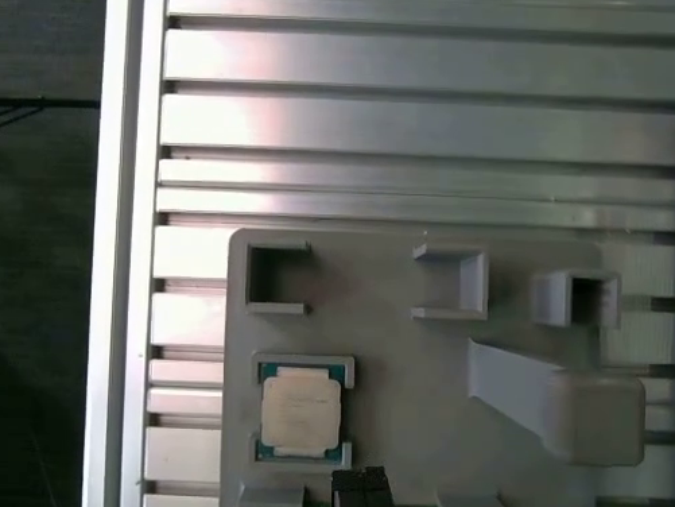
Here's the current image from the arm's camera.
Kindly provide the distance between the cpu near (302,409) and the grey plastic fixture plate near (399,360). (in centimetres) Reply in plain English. I'd say 6.2cm.
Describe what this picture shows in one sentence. A grey plastic fixture with several raised holders, one of them containing a computer processor, sits on a ridged silvery metal surface, seen from above.
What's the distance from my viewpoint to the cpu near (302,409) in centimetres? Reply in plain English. Depth: 28.9cm.
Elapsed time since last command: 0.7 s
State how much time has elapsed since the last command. 0.7 s
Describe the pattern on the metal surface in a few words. Parallel horizontal ridges and grooves
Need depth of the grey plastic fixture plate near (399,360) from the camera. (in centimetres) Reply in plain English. It's about 30.7cm away.
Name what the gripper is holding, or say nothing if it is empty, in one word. Nothing
